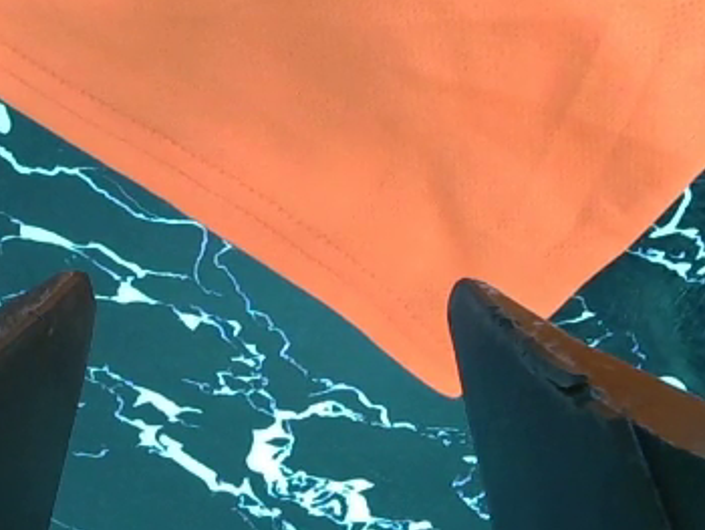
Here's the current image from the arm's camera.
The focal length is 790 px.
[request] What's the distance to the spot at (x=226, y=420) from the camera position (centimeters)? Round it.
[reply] Roughly 26 centimeters
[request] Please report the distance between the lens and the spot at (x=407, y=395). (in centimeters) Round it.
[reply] Roughly 25 centimeters
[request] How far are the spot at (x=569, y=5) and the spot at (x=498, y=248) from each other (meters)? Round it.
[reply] Roughly 0.06 meters
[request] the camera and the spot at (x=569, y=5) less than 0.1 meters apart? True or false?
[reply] False
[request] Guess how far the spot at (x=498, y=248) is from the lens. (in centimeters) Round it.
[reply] Roughly 21 centimeters
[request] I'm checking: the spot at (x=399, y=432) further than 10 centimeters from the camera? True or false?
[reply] True
